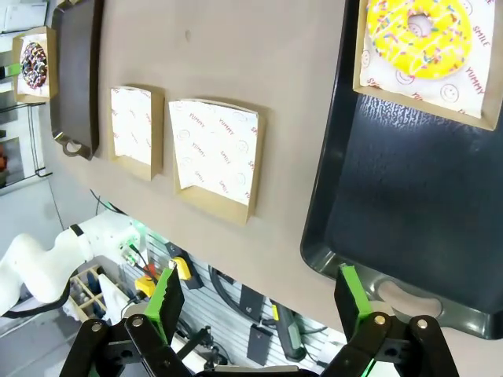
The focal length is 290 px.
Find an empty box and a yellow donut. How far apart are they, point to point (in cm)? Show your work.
Empty box: at (219, 207), depth ~ 39.2 cm
Yellow donut: at (418, 32), depth ~ 17.6 cm
Offset across the image ~ 23.3 cm
Depth offset = 39.2 - 17.6 = 21.6 cm
Straight-line distance = sqrt(offset across the image**2 + depth offset**2) = sqrt(23.3**2 + 21.6**2) = 31.8 cm
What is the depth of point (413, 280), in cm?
27.9
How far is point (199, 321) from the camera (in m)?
0.82
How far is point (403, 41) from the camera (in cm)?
18.6
